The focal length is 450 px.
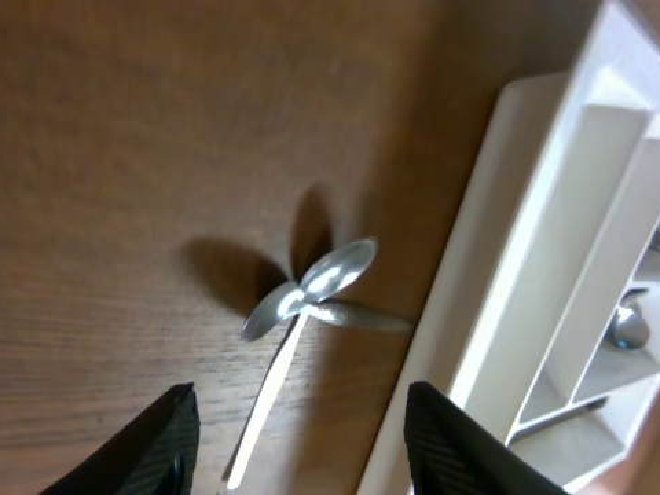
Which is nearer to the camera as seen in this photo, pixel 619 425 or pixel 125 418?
pixel 125 418

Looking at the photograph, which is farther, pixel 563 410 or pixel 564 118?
pixel 563 410

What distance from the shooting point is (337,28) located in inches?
6.40

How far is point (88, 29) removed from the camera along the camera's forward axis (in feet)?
0.382

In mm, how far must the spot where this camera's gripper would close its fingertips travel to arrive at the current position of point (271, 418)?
133

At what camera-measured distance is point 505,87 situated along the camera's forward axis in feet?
0.742

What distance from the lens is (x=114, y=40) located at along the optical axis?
0.397 ft

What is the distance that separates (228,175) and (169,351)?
7.1 cm

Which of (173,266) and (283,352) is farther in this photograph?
(283,352)

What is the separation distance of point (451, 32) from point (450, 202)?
0.083 metres

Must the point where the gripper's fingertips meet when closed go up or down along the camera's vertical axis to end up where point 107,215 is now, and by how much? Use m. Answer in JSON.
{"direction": "up", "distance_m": 0.044}

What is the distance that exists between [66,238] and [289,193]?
0.080 metres

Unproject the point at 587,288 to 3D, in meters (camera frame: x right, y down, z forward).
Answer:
(0.183, 0.029, 0.326)

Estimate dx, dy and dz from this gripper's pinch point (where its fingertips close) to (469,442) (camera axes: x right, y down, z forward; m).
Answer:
(0.027, -0.005, -0.028)

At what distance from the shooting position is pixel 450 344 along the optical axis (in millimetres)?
227

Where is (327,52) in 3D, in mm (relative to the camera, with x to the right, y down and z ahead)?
(-1, -71, 163)

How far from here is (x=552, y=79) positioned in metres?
0.202

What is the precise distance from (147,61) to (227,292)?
0.087 m

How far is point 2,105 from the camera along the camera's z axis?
4.37 inches

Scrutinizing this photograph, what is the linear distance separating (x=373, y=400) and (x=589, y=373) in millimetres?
239

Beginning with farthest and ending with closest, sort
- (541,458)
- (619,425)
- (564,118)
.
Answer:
(619,425), (541,458), (564,118)

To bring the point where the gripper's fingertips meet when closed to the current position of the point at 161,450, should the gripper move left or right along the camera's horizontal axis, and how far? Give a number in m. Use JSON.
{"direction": "left", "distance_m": 0.021}

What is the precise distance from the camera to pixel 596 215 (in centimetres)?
25.2

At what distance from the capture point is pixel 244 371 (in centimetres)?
19.4

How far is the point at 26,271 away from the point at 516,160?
7.88 inches

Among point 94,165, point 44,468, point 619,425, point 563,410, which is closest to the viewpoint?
point 94,165

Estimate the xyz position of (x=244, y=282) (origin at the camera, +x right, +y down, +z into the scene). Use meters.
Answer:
(-0.035, 0.014, 0.177)
